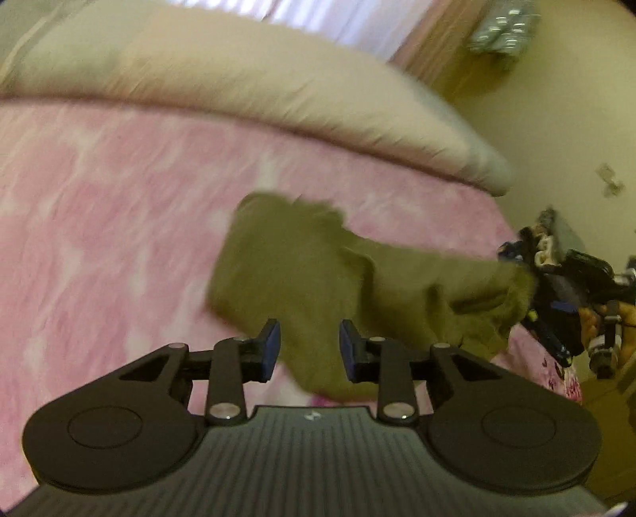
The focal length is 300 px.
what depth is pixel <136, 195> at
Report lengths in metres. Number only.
0.306
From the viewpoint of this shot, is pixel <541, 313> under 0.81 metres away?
Yep
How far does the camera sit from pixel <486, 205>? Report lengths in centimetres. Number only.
79.5
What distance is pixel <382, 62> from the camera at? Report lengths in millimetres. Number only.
928
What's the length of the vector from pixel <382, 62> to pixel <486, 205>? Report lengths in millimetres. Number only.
640
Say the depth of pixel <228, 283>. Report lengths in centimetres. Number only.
27.9
